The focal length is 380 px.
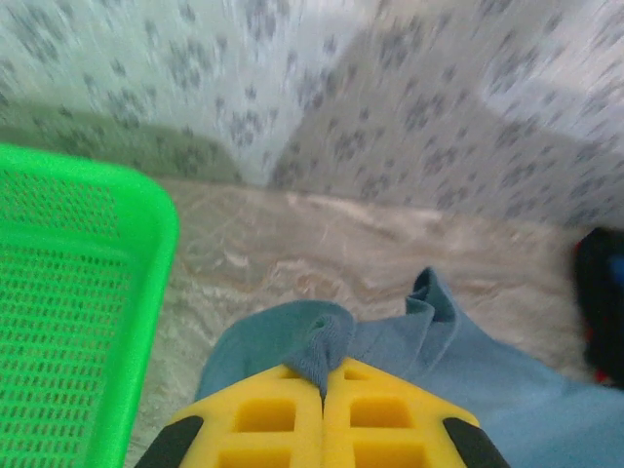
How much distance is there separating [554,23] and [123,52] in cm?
36.2

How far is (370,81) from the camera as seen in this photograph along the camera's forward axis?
1.170 feet

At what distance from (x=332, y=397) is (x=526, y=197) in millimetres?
554

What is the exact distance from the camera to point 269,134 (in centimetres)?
41.0

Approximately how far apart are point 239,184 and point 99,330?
0.734ft

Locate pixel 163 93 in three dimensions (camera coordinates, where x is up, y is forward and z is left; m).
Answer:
(0.133, 0.358, 0.145)

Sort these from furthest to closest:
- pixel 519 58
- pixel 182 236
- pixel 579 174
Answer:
pixel 579 174, pixel 182 236, pixel 519 58

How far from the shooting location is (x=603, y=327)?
484 millimetres

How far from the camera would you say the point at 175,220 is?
328 mm

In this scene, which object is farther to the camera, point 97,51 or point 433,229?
point 433,229

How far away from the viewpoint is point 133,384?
0.843 ft

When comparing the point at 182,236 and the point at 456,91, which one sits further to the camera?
the point at 182,236

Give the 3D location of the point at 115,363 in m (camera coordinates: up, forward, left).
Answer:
(-0.116, 0.344, 0.182)

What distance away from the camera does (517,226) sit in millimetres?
585

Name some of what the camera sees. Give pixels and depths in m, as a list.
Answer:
- marbled tabletop (322,244): 0.472 m
- wall (244,68): 0.340 m

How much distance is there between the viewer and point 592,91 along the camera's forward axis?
37.5 cm

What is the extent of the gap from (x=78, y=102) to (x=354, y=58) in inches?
10.42

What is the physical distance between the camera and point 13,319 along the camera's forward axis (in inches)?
13.31
